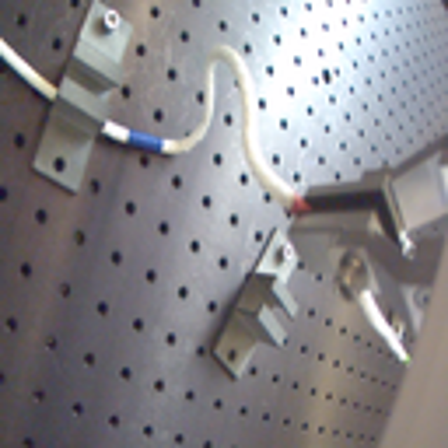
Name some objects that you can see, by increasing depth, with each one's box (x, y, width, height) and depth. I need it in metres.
1. gray metal bracket: [35, 0, 98, 192]; 0.183 m
2. metal bolt: [102, 10, 20, 22]; 0.203 m
3. gray metal bracket: [214, 231, 84, 147]; 0.252 m
4. metal bolt: [276, 242, 18, 20]; 0.286 m

